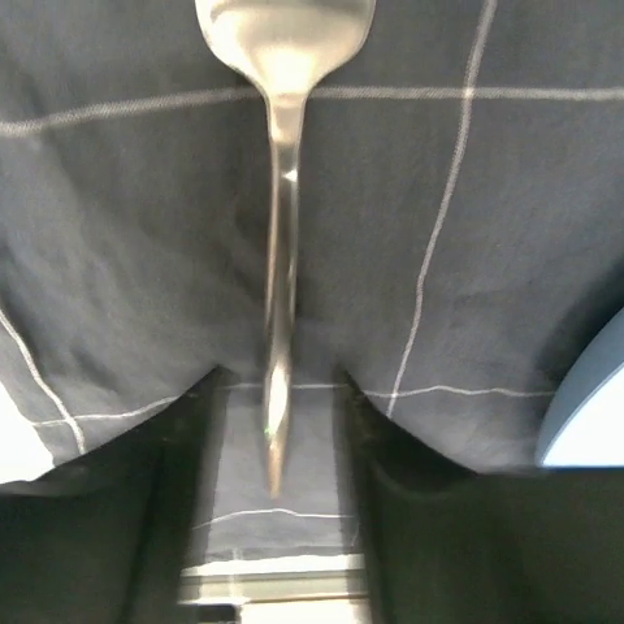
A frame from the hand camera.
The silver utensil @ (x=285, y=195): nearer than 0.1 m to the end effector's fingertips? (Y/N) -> Y
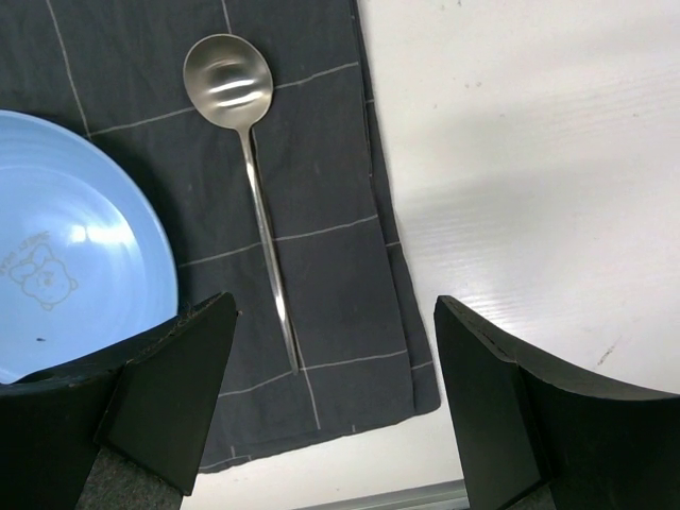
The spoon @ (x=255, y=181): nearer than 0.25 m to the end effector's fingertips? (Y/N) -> Y
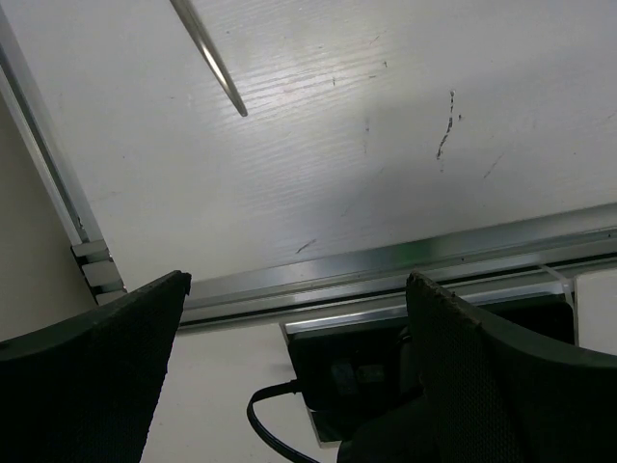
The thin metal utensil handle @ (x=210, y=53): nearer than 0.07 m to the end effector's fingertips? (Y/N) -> N
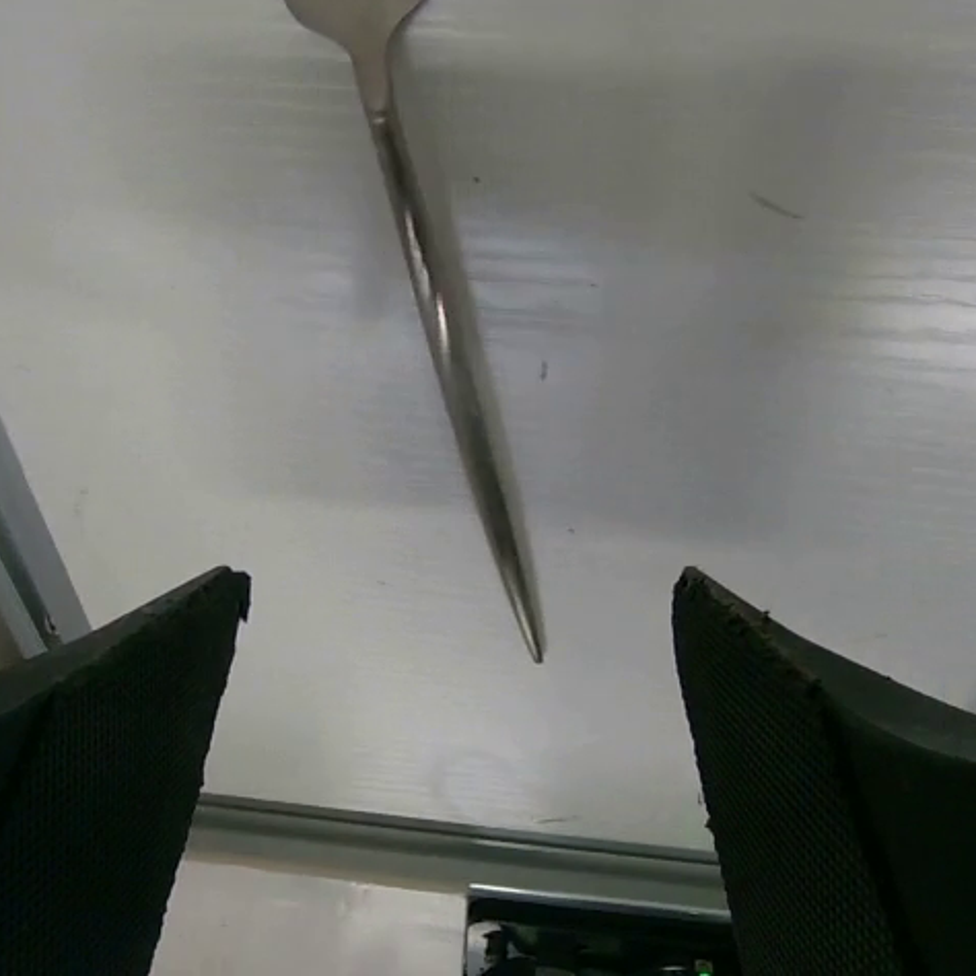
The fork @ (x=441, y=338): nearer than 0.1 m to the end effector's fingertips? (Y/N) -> Y
